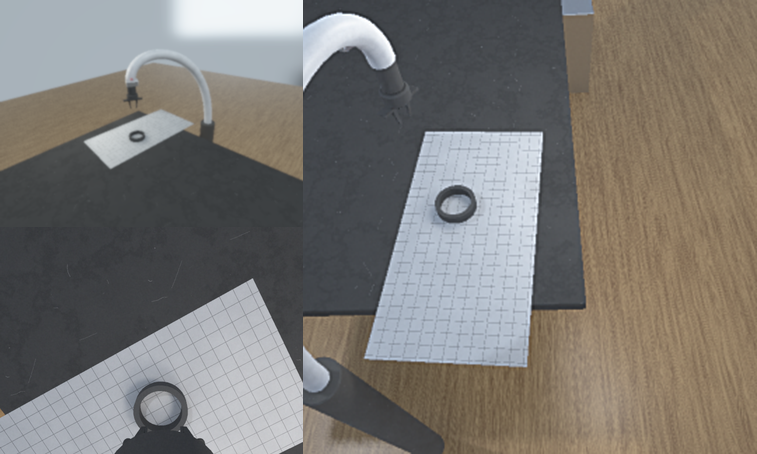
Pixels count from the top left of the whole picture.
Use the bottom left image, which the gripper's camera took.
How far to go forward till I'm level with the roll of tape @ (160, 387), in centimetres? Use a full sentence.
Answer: Only counting the approach direction, the roll of tape @ (160, 387) is forward of the fingertip plane by 20.8 centimetres.
